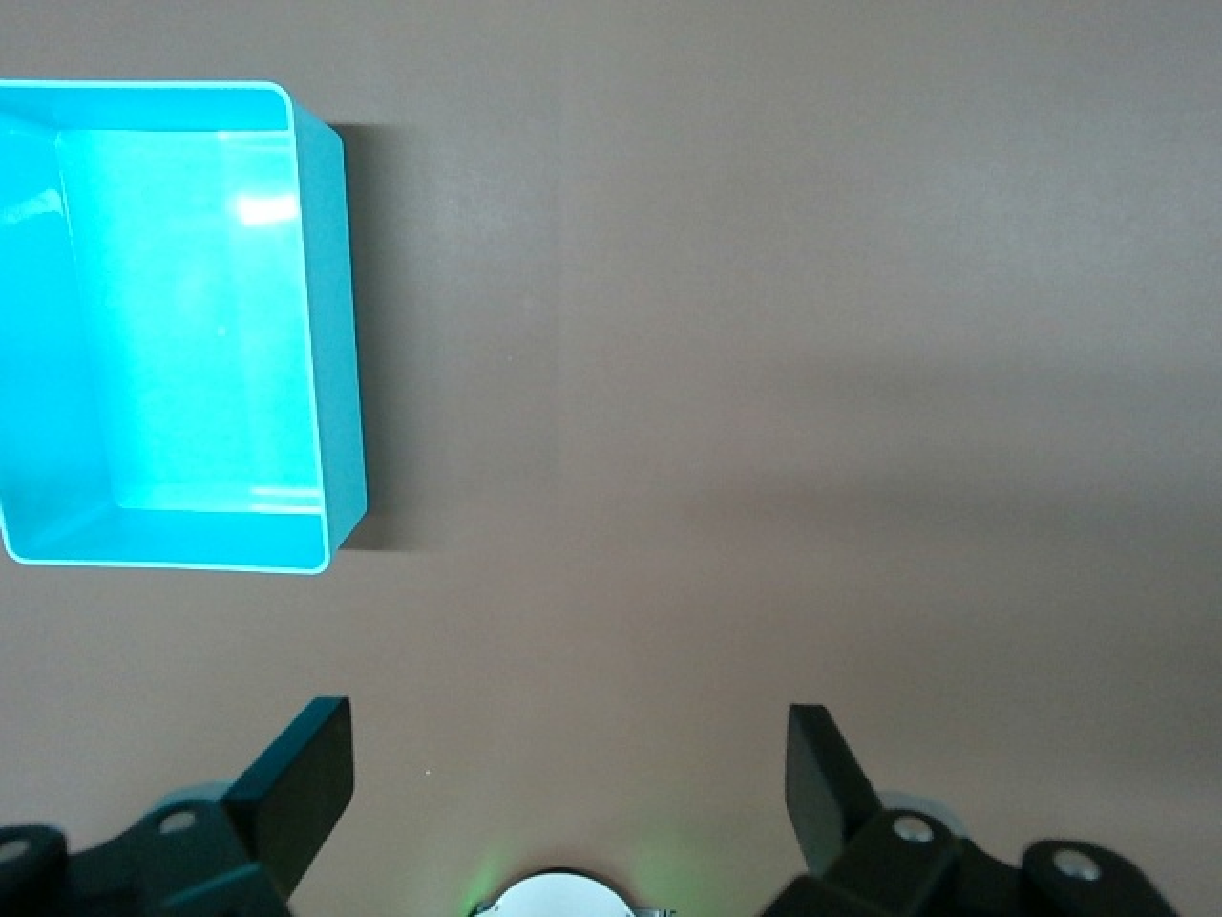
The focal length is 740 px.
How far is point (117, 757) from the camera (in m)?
0.683
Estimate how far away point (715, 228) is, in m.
0.555
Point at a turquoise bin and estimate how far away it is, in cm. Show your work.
Pixel: (329, 325)
Endpoints: (184, 83), (184, 568)
Span in the image = 568 - 83 = 485 px
True span ≈ 32.9 cm
Depth = focal length × true span / span in the image = 740 × 32.9 / 485 = 50.2 cm
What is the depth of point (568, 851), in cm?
68.7
